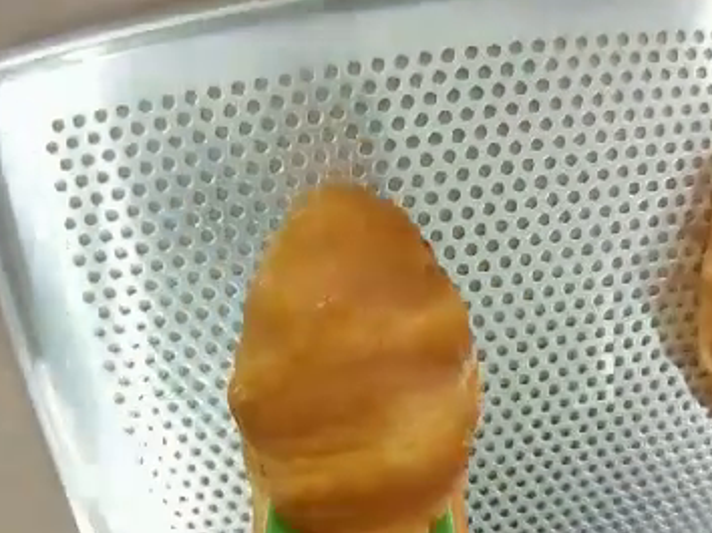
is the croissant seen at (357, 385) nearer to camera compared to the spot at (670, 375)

yes

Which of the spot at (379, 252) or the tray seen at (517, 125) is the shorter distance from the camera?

the spot at (379, 252)

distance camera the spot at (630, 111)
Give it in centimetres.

25.5 centimetres

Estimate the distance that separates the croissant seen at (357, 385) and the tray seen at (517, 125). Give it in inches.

6.5 inches

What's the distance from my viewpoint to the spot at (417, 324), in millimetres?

116 millimetres

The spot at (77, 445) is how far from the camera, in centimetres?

27.5 centimetres

